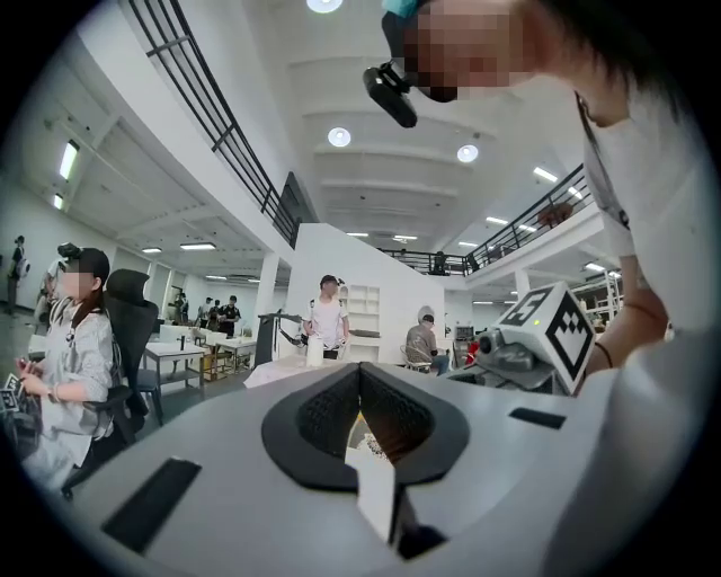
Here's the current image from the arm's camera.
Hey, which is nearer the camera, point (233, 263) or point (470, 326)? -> Going with point (233, 263).
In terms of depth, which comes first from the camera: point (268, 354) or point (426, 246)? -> I'd say point (268, 354).
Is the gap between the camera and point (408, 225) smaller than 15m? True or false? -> True
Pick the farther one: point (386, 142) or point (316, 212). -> Point (316, 212).
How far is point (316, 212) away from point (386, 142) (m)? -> 3.26m
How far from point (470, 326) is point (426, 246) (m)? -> Around 4.54m.
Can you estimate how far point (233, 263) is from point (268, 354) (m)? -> Looks like 3.93m.
